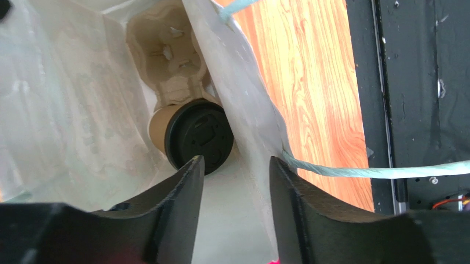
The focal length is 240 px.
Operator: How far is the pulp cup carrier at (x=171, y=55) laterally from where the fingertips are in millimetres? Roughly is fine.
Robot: left: 96
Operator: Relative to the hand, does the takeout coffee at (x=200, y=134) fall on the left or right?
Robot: left
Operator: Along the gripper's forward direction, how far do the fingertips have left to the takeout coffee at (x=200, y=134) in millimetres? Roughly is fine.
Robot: 80
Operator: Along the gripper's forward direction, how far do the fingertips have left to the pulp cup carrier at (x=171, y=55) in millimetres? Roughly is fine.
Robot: 219
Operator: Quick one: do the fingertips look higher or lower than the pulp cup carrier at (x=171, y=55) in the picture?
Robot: lower
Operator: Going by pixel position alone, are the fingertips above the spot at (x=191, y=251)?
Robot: yes
